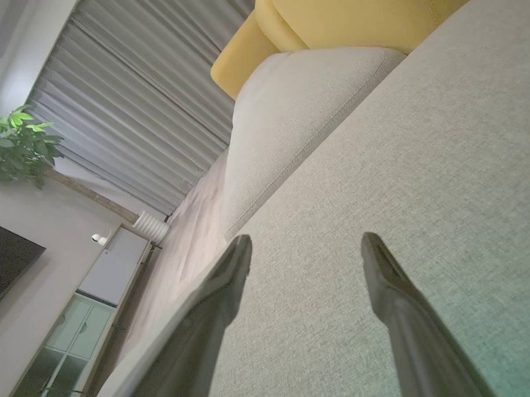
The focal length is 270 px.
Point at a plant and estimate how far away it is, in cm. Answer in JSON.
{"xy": [16, 145], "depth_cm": 242.9}
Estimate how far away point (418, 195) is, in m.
0.19
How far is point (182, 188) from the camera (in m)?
3.90
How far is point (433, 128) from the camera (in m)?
0.22
